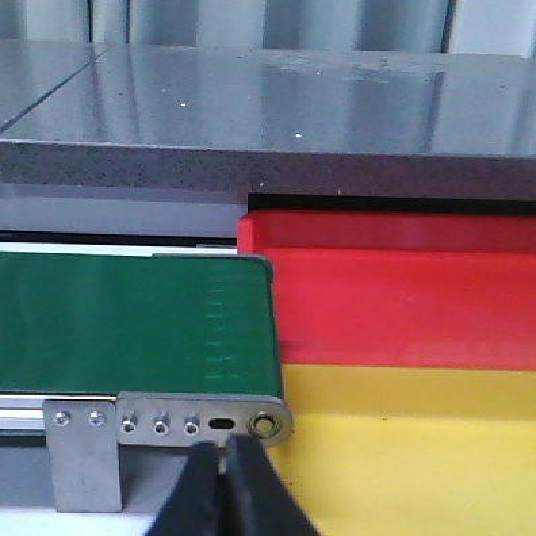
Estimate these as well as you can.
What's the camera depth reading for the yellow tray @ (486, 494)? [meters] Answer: Roughly 0.346 m.
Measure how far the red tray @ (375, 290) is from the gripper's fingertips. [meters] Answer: I estimate 0.449 m.
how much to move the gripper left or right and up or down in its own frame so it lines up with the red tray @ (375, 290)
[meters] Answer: To center the red tray @ (375, 290) on the tool axis, the gripper moves 0.119 m to the right and 0.106 m down.
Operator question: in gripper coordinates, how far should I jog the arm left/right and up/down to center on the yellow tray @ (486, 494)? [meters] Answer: The gripper should go 0.132 m to the right and 0.140 m down.
